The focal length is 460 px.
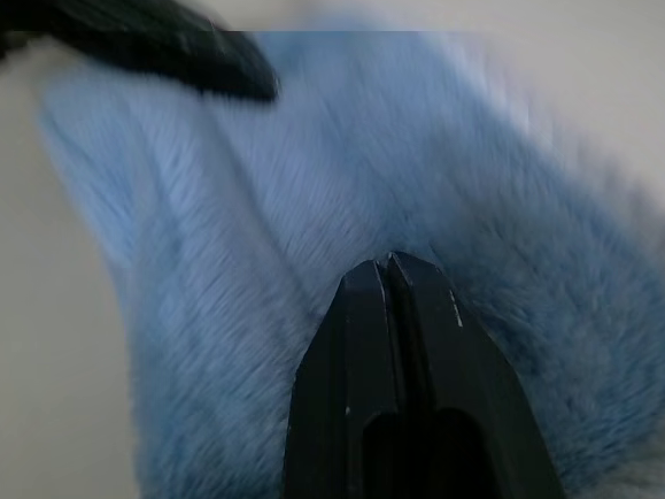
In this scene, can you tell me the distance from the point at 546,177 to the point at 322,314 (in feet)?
0.181

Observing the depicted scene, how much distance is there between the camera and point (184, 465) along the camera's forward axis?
70 millimetres

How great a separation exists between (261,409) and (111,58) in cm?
9.8

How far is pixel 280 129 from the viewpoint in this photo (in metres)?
0.119

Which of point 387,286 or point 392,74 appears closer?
point 387,286

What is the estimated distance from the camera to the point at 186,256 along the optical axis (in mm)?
91

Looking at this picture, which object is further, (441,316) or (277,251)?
(277,251)

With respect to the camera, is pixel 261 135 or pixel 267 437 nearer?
pixel 267 437

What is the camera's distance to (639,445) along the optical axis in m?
0.070

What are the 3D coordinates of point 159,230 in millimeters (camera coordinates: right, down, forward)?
(-36, -4, 96)

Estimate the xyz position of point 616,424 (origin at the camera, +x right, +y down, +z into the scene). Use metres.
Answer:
(0.046, 0.028, 0.072)

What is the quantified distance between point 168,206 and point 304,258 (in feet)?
0.105

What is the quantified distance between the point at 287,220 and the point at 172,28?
61 millimetres

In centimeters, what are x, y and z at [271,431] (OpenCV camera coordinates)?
(-1.0, 2.9, 7.2)

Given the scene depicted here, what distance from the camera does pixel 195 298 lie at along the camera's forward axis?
0.281ft

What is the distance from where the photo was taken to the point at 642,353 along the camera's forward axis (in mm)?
75

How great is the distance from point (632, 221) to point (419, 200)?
4.3 cm

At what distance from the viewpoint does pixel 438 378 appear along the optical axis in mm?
60

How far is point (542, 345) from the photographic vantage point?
0.079 meters

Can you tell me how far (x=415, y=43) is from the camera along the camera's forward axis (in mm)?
121

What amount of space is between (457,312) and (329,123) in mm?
66
